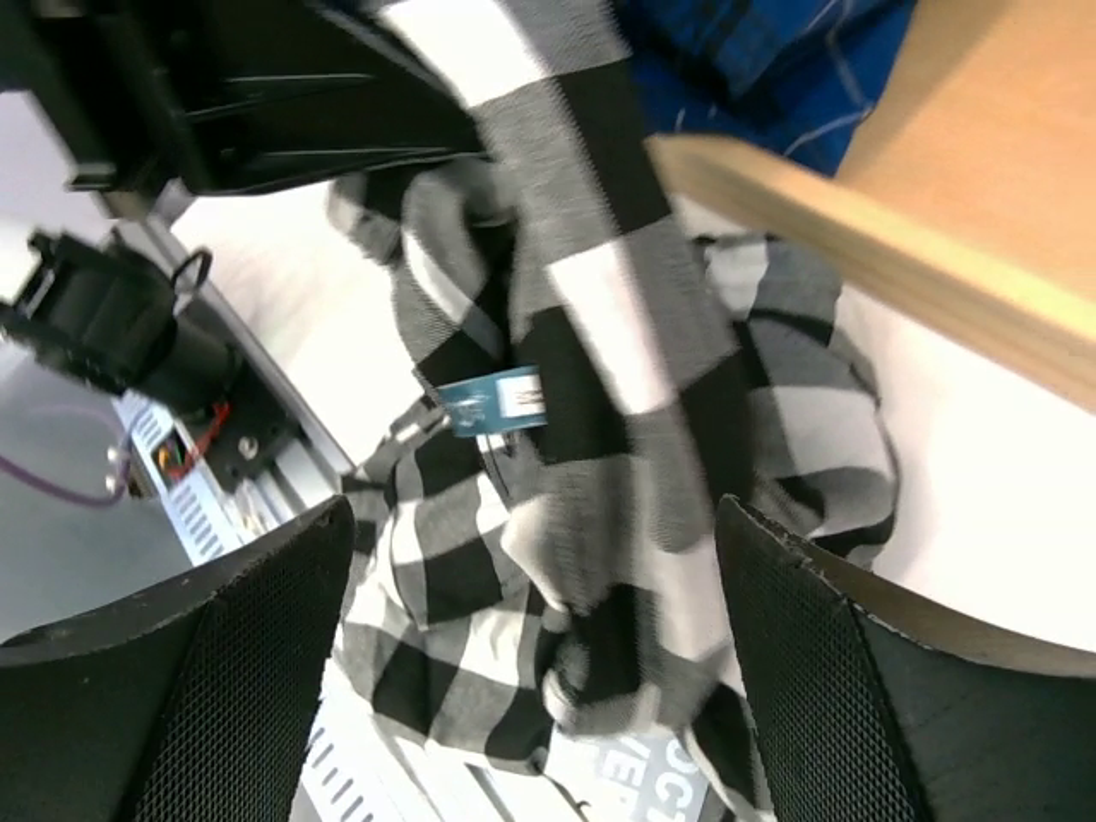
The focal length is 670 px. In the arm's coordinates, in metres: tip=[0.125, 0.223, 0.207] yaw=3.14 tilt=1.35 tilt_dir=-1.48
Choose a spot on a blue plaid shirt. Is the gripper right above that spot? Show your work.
Blue plaid shirt: at (785, 76)
Going straight down, the gripper lands at: (612, 569)
Error right in the image ≈ 0.086 m
Error up in the image ≈ 0.271 m
Image right, in the arm's axes = (cos(yaw), sin(yaw)) = (cos(3.14), sin(3.14)) = (-1.000, 0.002)
Image up, in the arm's axes = (-sin(yaw), cos(yaw)) = (-0.002, -1.000)
Move = error right × image right + error up × image up = 0.086 × (-1.000, 0.002) + 0.271 × (-0.002, -1.000) = (-0.087, -0.271) m
Target = tip + move = (0.125, 0.223) + (-0.087, -0.271) = (0.038, -0.048) m
Distance to move = √((-0.087)² + (-0.271)²) = 0.285 m
Lined up (within 0.02 m)? 0.285 ≥ 0.02, so no
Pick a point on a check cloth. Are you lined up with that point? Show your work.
Check cloth: at (690, 393)
Going straight down, the gripper lands at: (612, 569)
Error right in the image ≈ 0.031 m
Error up in the image ≈ 0.044 m
Image right, in the arm's axes = (cos(yaw), sin(yaw)) = (cos(3.14), sin(3.14)) = (-1.000, 0.002)
Image up, in the arm's axes = (-sin(yaw), cos(yaw)) = (-0.002, -1.000)
Move = error right × image right + error up × image up = 0.031 × (-1.000, 0.002) + 0.044 × (-0.002, -1.000) = (-0.031, -0.044) m
Target = tip + move = (0.125, 0.223) + (-0.031, -0.044) = (0.094, 0.179) m
Distance to move = √((-0.031)² + (-0.044)²) = 0.054 m
Lined up (within 0.02 m)? 0.054 ≥ 0.02, so no
